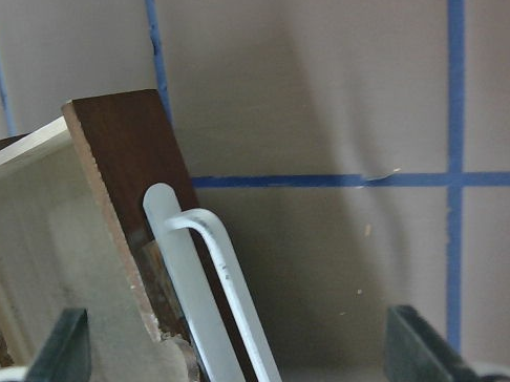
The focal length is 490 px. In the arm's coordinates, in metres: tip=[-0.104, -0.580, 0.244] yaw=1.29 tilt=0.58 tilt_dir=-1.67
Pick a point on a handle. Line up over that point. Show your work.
Handle: at (169, 223)
Spot straight below the gripper: (405, 163)
Gap right in the image: about -0.093 m
Gap up in the image: about -0.013 m
Image right, in the arm's axes = (cos(yaw), sin(yaw)) = (cos(1.29), sin(1.29)) = (0.277, 0.961)
Image up, in the arm's axes = (-sin(yaw), cos(yaw)) = (-0.961, 0.277)
Move = gap right * image right + gap up * image up = -0.093 * (0.277, 0.961) + (-0.013) * (-0.961, 0.277) = (-0.013, -0.093) m
Target = tip + move = (-0.104, -0.580) + (-0.013, -0.093) = (-0.117, -0.673) m
Distance to move = sqrt((-0.013)^2 + (-0.093)^2) = 0.094 m
Already lined up (within 0.02 m)? 0.094 >= 0.02, so no
